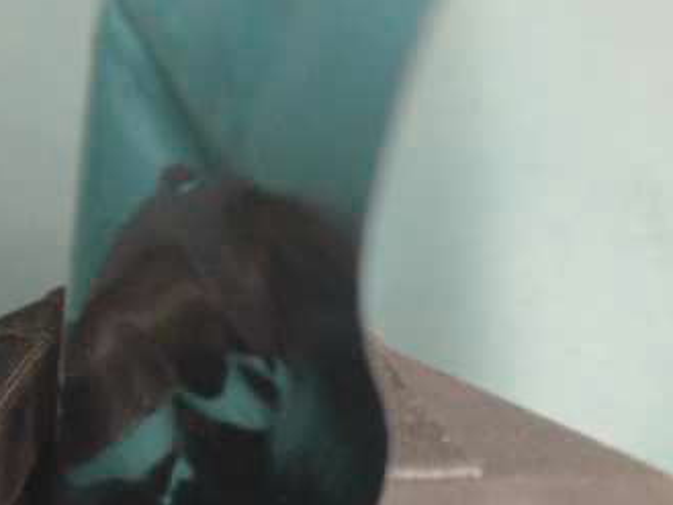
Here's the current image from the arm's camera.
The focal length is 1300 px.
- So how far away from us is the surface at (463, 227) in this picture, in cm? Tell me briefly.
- The surface at (463, 227) is at a depth of 22.5 centimeters.
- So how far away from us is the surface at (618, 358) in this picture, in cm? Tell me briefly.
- The surface at (618, 358) is at a depth of 21.8 centimeters.
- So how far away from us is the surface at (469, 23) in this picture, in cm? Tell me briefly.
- The surface at (469, 23) is at a depth of 25.3 centimeters.
